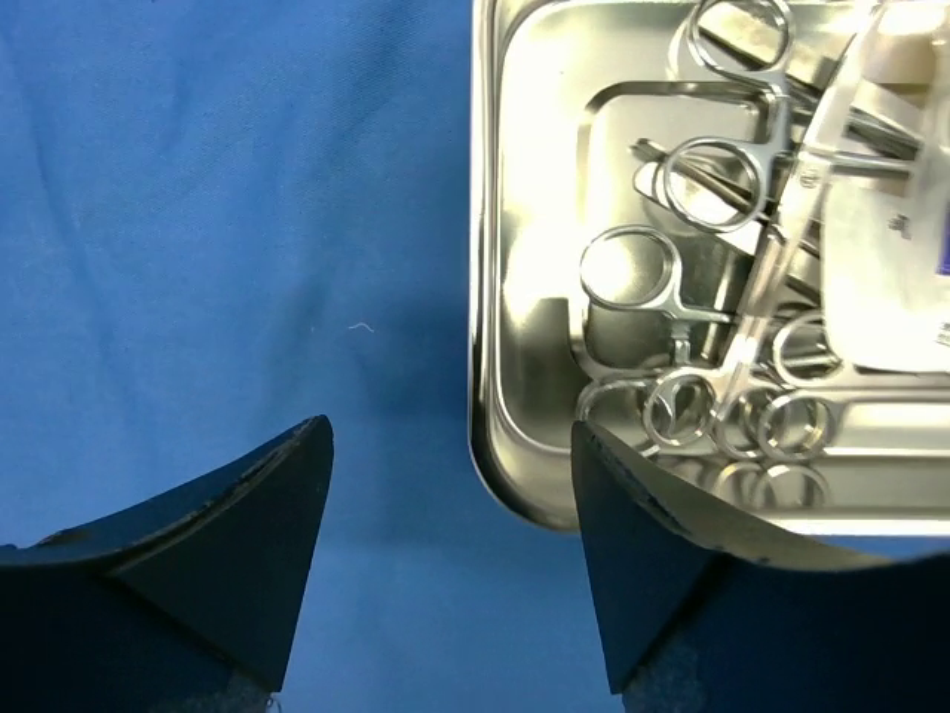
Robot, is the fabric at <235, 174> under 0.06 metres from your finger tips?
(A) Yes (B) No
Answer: B
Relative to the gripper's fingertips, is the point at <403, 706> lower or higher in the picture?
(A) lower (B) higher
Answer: A
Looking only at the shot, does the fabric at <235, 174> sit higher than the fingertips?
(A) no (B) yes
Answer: B
